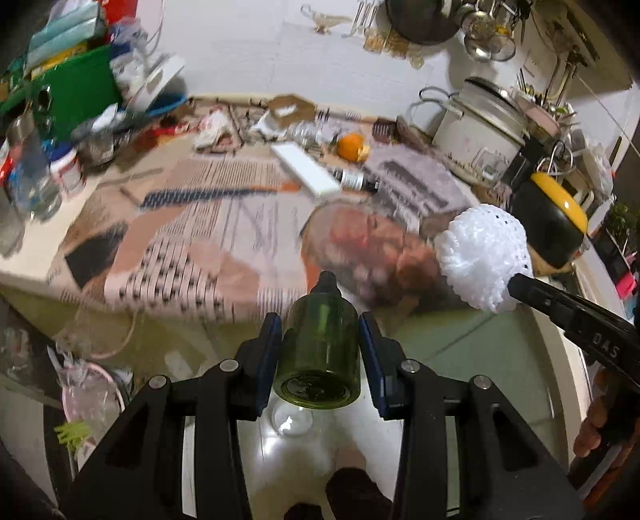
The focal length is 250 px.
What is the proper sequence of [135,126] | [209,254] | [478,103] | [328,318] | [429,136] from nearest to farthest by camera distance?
[328,318] < [209,254] < [135,126] < [478,103] < [429,136]

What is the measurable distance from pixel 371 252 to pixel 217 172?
262 mm

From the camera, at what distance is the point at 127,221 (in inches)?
9.71

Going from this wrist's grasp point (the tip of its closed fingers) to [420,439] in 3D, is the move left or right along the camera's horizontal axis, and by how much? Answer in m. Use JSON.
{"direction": "right", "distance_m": 0.025}

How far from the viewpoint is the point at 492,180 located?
1.708 feet

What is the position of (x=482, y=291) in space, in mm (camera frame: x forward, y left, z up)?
(140, -109, -22)

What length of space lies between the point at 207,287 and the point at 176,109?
46.6 cm

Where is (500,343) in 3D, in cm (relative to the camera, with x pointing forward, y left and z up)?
(48.7, -46.6, -22.2)

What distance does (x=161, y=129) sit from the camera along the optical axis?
0.403 metres

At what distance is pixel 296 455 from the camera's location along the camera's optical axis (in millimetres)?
670

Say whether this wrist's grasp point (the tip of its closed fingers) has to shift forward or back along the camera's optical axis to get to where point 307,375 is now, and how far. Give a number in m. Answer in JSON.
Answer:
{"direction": "back", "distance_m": 0.041}

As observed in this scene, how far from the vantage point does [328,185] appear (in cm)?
35.4

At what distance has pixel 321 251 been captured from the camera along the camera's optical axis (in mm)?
291

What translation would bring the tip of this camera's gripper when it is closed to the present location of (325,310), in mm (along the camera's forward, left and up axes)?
(-18, -2, 11)

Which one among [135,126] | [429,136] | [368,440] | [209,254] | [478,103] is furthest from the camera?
[368,440]

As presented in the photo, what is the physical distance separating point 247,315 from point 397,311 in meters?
0.170

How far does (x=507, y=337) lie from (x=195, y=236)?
0.689 meters

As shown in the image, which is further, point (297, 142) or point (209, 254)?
point (297, 142)

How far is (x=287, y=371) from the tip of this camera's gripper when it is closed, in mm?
43

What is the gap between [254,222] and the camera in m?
0.295

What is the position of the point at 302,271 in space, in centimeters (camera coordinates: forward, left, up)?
(26.7, 2.0, -1.5)

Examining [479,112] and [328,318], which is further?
[479,112]

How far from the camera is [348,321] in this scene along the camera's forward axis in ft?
0.364

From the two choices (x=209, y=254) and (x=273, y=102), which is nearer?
(x=209, y=254)

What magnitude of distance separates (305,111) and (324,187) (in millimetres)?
216

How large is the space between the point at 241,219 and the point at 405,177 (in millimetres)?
352

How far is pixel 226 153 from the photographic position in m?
0.385
